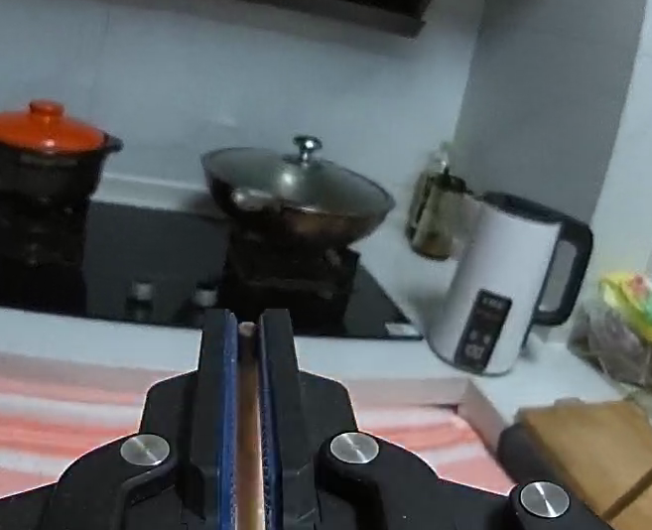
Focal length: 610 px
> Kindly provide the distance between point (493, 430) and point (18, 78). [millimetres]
about 1016 mm
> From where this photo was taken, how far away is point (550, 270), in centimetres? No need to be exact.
about 85 cm
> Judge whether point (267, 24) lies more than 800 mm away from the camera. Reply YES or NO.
YES
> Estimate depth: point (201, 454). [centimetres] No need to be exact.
about 8 cm
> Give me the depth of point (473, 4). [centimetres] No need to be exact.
about 125 cm
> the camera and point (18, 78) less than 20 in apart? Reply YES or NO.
NO
